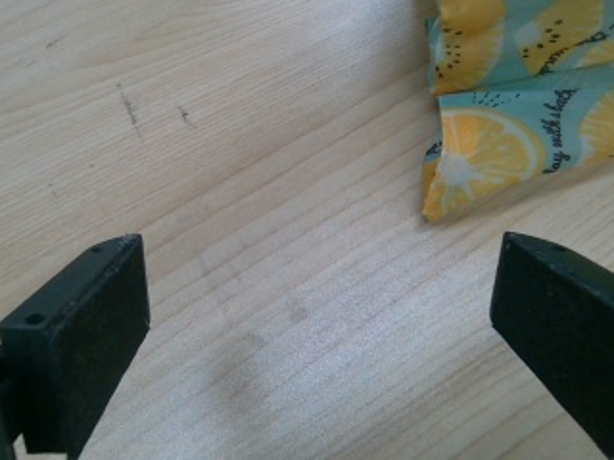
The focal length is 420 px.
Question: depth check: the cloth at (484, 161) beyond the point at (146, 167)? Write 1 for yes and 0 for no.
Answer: 0

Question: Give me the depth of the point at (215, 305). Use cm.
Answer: 13.8 centimeters

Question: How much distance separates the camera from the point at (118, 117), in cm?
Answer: 18.1 centimeters

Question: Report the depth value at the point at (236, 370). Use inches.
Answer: 5.0 inches

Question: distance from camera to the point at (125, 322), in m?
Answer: 0.082 meters

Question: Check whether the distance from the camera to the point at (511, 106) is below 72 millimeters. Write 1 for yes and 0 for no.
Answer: 0

